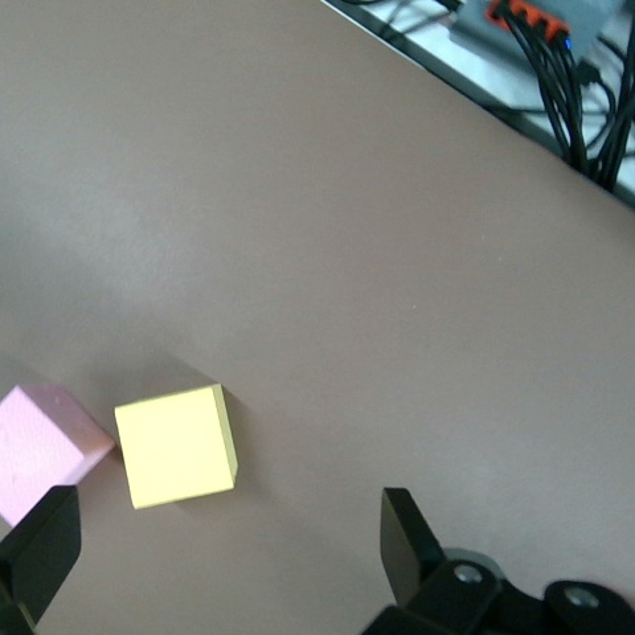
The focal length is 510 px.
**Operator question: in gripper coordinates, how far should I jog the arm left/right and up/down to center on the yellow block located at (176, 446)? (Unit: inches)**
left: 1.6in / down: 0.9in

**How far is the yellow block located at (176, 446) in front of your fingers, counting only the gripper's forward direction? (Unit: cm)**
about 13.8cm

